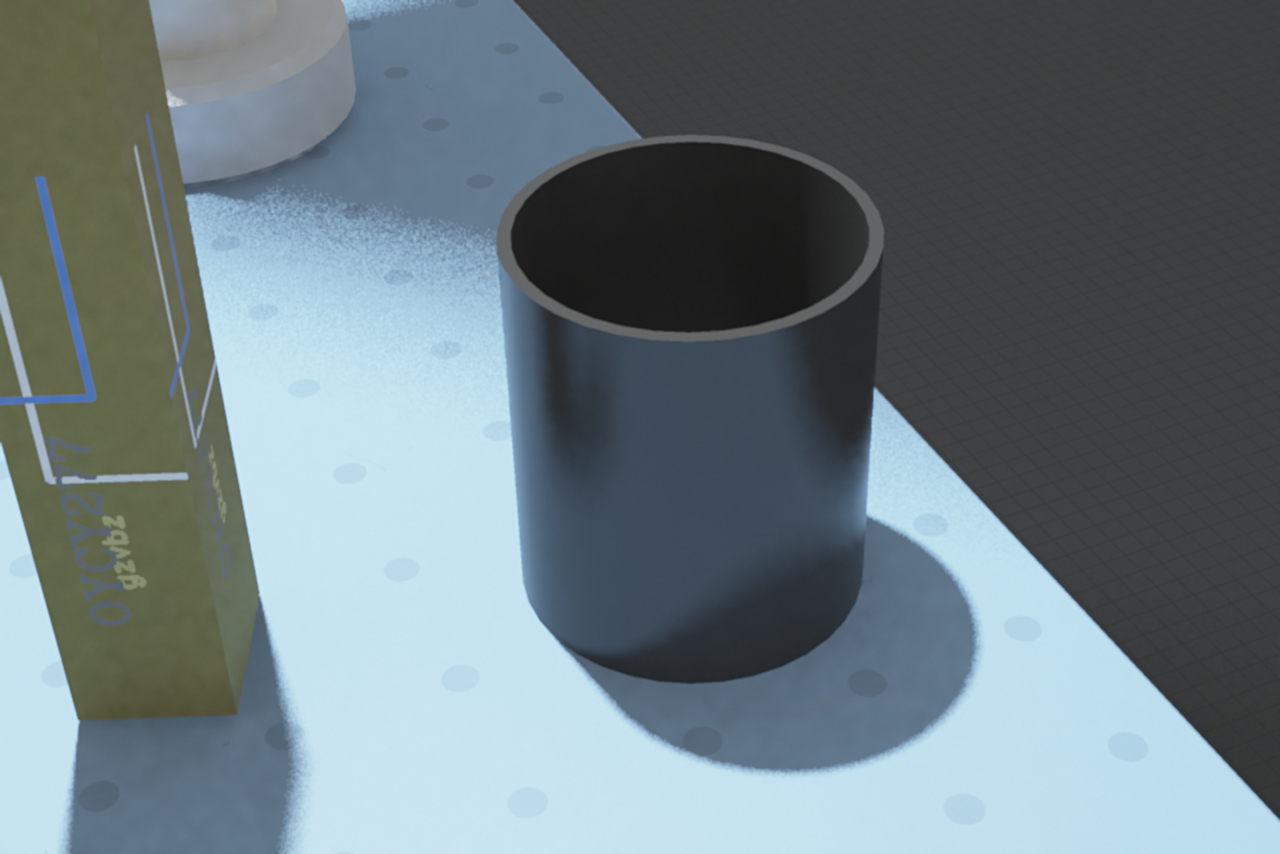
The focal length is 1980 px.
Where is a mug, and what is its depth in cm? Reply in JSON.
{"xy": [697, 437], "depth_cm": 40.3}
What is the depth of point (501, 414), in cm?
52.8
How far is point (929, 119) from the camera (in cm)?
229.4
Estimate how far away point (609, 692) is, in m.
0.445
